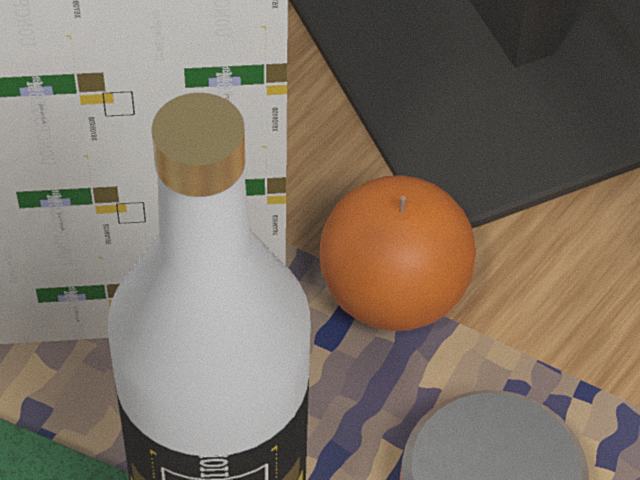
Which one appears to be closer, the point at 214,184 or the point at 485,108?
the point at 214,184

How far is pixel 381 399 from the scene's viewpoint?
0.86 meters

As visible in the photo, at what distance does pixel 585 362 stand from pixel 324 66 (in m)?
0.23

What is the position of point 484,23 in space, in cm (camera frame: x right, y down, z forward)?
(9.2, -12.1, 98.7)

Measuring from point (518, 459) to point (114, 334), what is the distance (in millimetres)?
232

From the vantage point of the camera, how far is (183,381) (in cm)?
63.5

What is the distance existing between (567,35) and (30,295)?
0.34 meters

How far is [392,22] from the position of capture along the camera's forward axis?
0.99 meters

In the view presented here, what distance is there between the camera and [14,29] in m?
0.69

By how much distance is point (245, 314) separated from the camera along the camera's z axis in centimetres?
62.4

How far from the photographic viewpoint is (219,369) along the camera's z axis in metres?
0.63

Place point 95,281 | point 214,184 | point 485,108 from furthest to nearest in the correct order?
point 485,108
point 95,281
point 214,184

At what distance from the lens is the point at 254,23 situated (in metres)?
0.69

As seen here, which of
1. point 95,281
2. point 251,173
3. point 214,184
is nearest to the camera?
point 214,184

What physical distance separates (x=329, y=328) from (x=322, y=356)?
0.02 m

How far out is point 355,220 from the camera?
0.84 m

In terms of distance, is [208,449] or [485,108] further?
[485,108]

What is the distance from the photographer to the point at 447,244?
835 mm

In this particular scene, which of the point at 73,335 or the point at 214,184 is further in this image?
the point at 73,335

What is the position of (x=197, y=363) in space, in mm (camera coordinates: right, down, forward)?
(-44, 44, 630)

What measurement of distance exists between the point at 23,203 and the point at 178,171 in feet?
0.76

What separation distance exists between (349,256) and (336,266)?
1.0 cm

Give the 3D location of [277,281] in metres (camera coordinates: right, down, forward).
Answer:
(-0.015, 0.015, 0.638)
